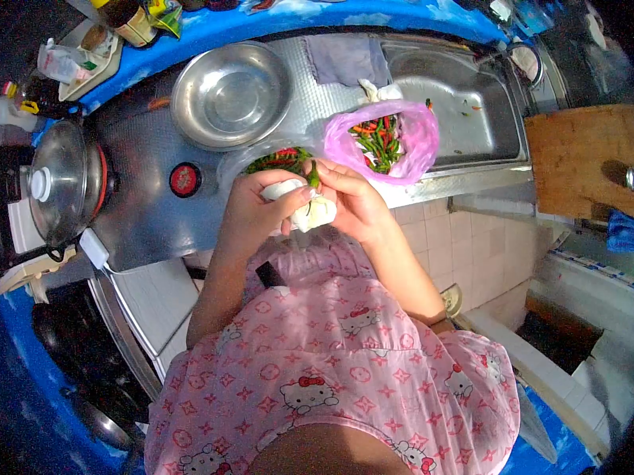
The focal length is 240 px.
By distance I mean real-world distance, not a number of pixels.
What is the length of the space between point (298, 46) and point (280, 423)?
27.99 inches

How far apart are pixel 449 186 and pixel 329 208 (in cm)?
51.8

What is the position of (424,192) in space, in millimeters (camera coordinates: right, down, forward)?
(285, -120, 590)

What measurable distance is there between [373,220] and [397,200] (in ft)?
1.16

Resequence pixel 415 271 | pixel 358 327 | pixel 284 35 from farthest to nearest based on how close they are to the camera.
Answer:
pixel 284 35 → pixel 415 271 → pixel 358 327

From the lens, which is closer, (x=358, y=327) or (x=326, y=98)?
(x=358, y=327)

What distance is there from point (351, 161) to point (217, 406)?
0.48 meters

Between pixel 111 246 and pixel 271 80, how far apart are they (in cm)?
65.1

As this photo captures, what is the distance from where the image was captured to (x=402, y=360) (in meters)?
0.22

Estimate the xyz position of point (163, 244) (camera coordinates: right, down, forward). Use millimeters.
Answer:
(-417, 15, 567)

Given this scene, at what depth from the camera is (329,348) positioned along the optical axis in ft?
0.81

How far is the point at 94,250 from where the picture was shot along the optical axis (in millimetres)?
507

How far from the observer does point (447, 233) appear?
1.50 metres

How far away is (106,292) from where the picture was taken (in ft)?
1.85

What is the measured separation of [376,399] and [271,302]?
0.587 feet

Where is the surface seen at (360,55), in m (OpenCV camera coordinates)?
(0.120, -0.470, 0.488)

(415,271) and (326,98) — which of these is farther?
(326,98)

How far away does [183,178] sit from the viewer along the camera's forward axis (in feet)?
1.35

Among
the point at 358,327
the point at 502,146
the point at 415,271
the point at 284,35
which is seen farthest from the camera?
the point at 502,146

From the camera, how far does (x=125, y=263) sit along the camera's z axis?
1.815 ft

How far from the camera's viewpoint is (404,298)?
12.72 inches

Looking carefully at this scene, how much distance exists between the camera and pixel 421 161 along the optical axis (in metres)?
0.54
